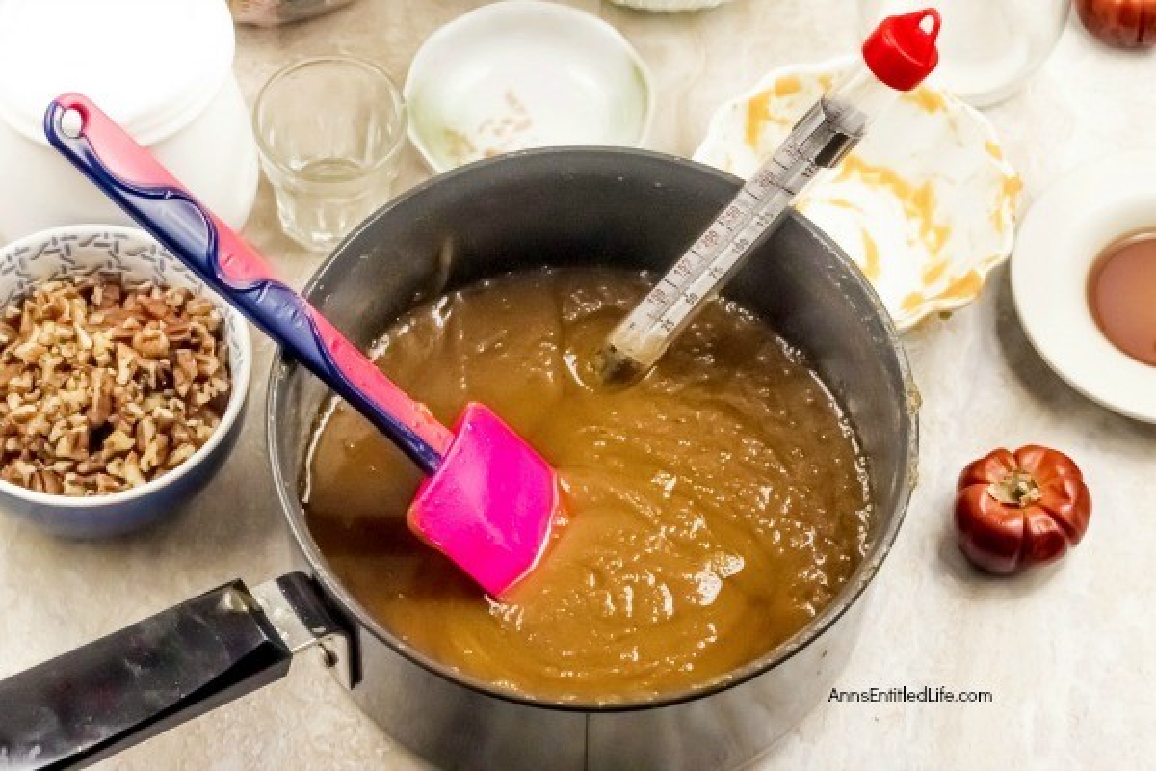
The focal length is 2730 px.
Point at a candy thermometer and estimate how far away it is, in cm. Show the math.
Position in the image: (775, 189)
Endpoints: (605, 378), (937, 12)
Size in the image = √((937 - 605)² + (378 - 12)²) = 494 px
Real size ≈ 16.0 cm
Distance = focal length · real size / size in the image = 2730 · 16.0 / 494 = 88.4 cm
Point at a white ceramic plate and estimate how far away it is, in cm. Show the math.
Position in the image: (889, 187)
Endpoints: (735, 99), (1008, 253)
Size in the image = √((1008 - 735)² + (253 - 99)²) = 313 px
Real size ≈ 11.8 cm
Distance = focal length · real size / size in the image = 2730 · 11.8 / 313 = 102.9 cm
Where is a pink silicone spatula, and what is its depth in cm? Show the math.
Position in the image: (457, 461)
Endpoints: (52, 103), (542, 550)
Size in the image = √((542 - 52)² + (550 - 103)²) = 663 px
Real size ≈ 21.0 cm
Distance = focal length · real size / size in the image = 2730 · 21.0 / 663 = 86.5 cm
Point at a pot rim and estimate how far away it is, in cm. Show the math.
Position in the image: (642, 700)
Endpoints: (266, 423), (902, 521)
Size in the image = √((902 - 266)² + (521 - 423)²) = 644 px
Real size ≈ 19.5 cm
Distance = focal length · real size / size in the image = 2730 · 19.5 / 644 = 82.7 cm
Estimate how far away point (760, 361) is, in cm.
94.3
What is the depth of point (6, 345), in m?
0.946
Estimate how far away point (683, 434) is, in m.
0.918
